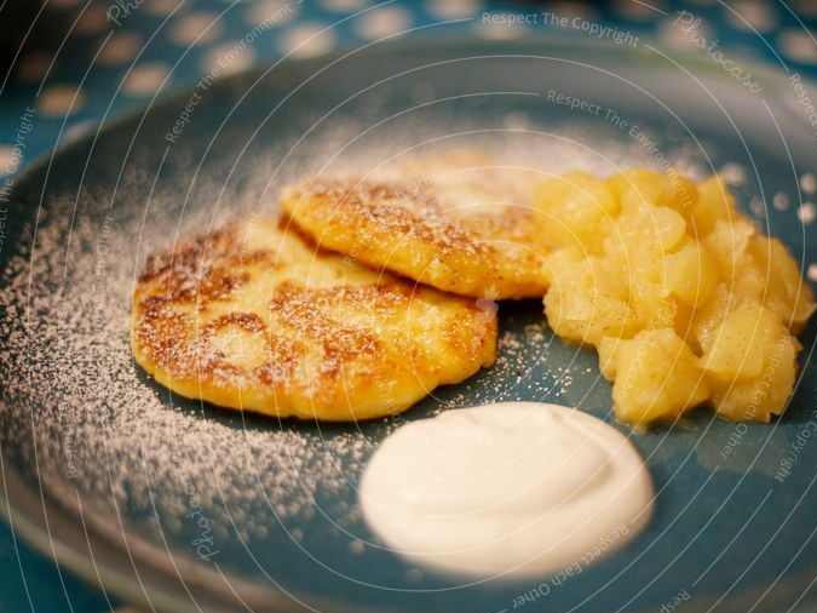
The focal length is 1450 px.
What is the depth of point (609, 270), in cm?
37.2
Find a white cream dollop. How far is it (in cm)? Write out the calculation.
Location: (507, 490)
Edges: (360, 492), (650, 487)
Apparent span = √((650 − 360)² + (492 − 487)²) = 290 px
Actual span ≈ 6.7 cm
Distance = focal length × actual span / apparent span = 1450 × 6.7 / 290 = 33.5 cm
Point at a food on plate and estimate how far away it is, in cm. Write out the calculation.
Location: (299, 327)
Edges: (136, 305), (492, 353)
Apparent span = √((492 − 136)² + (353 − 305)²) = 359 px
Actual span ≈ 9.2 cm
Distance = focal length × actual span / apparent span = 1450 × 9.2 / 359 = 37.2 cm
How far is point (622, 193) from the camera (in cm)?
38.4
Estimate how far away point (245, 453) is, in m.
0.350
